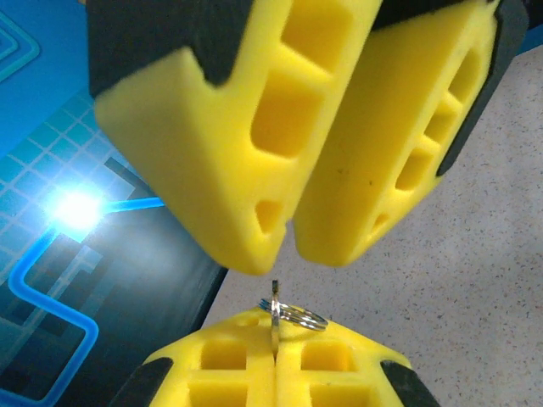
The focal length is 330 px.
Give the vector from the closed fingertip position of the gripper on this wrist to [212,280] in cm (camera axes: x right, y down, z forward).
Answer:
(-11.8, 11.8, 56.0)

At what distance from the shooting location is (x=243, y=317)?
0.268 ft

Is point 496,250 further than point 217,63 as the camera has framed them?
Yes

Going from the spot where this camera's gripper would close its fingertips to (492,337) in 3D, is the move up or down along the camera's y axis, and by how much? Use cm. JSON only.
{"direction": "down", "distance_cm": 7.6}

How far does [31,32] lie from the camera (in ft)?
1.758

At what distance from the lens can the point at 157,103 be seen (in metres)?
0.038

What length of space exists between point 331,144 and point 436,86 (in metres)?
0.025

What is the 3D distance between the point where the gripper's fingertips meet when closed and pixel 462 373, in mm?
254

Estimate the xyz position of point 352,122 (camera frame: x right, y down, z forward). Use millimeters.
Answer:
(18, -18, 74)

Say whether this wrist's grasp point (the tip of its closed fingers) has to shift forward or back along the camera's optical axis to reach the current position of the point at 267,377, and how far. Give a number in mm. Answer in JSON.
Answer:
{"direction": "back", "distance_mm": 35}

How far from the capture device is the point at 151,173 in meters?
0.050

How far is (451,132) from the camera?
0.240 ft

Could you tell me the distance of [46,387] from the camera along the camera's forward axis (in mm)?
450

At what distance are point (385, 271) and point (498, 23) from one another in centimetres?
35.2

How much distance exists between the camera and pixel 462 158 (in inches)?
16.16

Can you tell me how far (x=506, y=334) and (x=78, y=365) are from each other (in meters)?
0.535

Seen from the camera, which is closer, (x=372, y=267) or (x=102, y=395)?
(x=372, y=267)

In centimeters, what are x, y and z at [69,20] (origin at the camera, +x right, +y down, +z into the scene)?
(-35.8, -32.4, 58.0)

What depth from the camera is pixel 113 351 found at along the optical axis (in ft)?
1.678

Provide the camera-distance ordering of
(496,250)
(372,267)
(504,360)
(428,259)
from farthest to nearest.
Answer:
(372,267), (428,259), (496,250), (504,360)

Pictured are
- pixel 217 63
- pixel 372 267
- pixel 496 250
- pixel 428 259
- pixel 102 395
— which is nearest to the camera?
pixel 217 63

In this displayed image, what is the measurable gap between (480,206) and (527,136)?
3.95 inches

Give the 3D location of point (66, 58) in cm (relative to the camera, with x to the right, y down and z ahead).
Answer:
(-35.4, -24.9, 56.4)

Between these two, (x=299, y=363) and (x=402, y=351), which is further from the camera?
(x=402, y=351)

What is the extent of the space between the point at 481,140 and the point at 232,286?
452mm

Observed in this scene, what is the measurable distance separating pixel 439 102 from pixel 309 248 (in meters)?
0.043

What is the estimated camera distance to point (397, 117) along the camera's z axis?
6.6 centimetres
